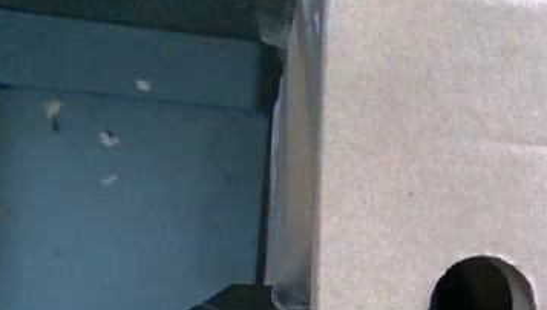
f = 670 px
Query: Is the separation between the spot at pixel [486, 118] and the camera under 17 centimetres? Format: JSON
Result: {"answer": true}
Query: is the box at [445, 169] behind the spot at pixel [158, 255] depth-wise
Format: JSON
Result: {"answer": false}
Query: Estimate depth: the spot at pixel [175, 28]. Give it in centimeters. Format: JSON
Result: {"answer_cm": 42.7}
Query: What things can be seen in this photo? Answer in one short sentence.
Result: A brown cardboard surface with a round hole, a blue surface with a few pale marks, and some dark parts at the edges.
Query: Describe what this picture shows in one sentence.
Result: It is a close view of a piece of brown cardboard on the right, beside a blue surface with scattered light marks on the left.
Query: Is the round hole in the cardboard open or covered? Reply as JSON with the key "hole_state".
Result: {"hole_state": "open"}
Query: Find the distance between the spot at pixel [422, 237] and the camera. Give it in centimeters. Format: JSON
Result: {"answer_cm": 11.4}
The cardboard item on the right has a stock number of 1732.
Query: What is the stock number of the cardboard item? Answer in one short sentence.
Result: Its stock number is 1732.
